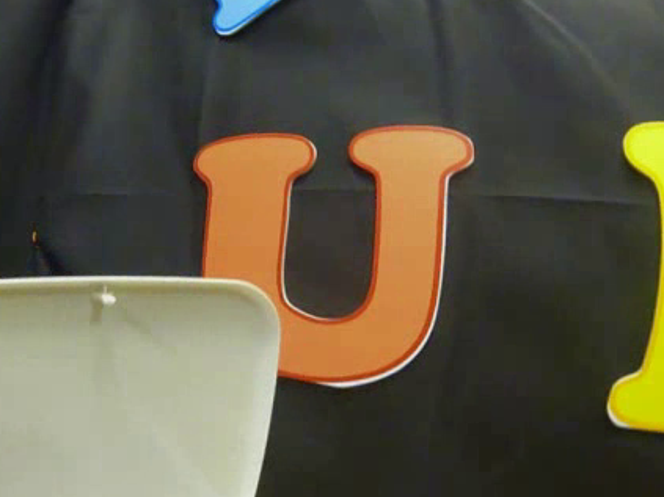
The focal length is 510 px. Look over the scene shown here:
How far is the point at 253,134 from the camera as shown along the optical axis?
551mm

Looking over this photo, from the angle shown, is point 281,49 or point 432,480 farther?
point 281,49

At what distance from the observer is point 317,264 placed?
495mm

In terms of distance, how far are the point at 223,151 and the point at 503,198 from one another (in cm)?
31.1

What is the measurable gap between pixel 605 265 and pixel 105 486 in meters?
0.410

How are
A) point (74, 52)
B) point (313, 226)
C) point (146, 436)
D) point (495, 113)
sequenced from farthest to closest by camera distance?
point (74, 52) → point (313, 226) → point (495, 113) → point (146, 436)

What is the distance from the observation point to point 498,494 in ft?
1.270

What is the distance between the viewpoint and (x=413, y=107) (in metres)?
0.482

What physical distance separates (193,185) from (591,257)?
1.418 ft

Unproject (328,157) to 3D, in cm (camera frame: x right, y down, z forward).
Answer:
(0.0, -10.6, 50.9)

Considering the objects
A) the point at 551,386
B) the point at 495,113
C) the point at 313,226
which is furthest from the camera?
the point at 313,226

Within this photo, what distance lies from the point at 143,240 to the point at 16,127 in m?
0.297

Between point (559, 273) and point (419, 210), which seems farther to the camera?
point (419, 210)

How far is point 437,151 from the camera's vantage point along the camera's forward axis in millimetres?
465

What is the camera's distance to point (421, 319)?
44.6cm

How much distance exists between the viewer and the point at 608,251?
0.386 meters

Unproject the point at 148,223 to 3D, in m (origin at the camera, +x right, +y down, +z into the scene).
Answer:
(-0.218, -0.039, 0.577)

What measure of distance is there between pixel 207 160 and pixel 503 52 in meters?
0.357

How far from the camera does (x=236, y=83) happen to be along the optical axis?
0.573 m

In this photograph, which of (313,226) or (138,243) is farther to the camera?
(138,243)

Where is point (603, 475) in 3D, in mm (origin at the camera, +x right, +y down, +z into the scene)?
(254, 199, 352)

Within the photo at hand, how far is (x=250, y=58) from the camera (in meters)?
0.573

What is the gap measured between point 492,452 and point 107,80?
2.273ft
